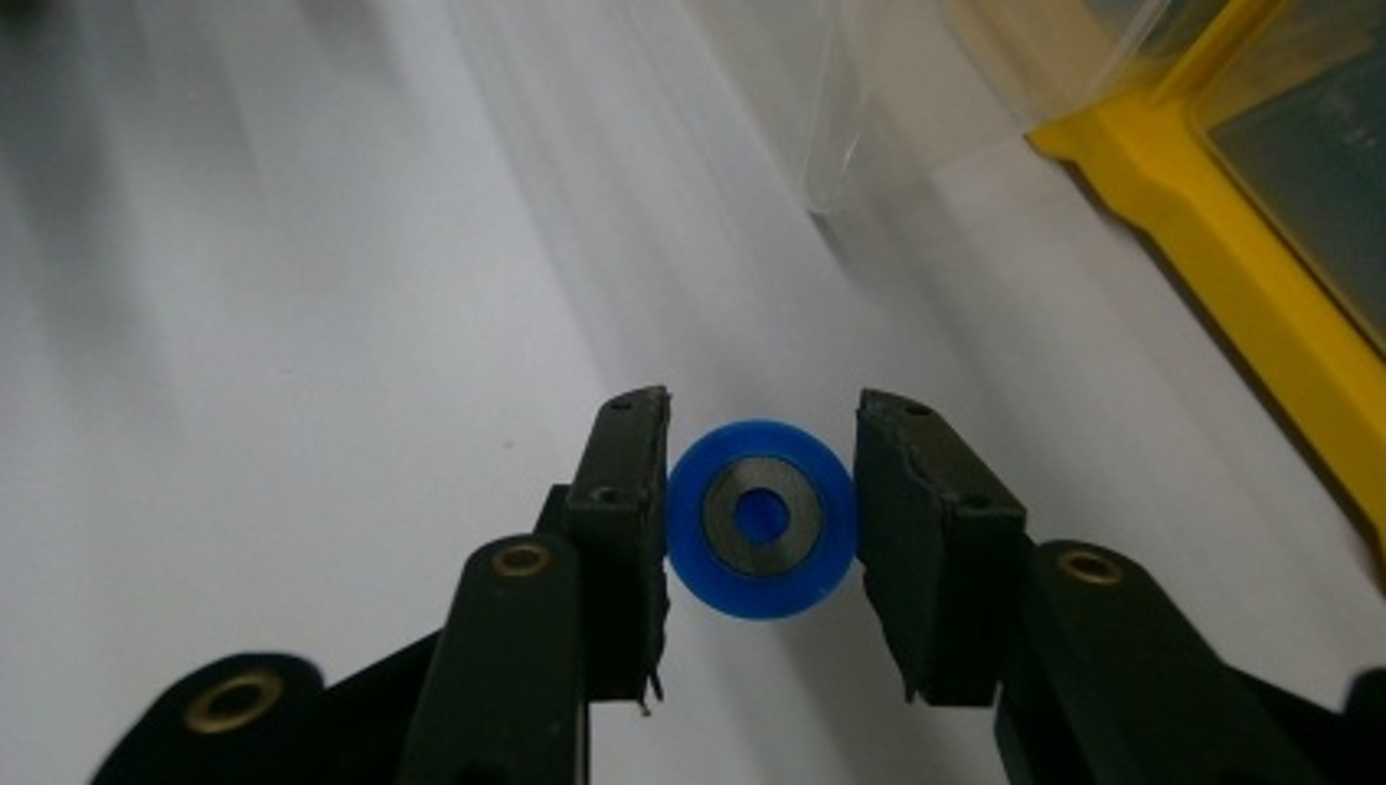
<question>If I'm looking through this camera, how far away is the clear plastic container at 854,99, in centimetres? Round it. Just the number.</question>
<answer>12</answer>
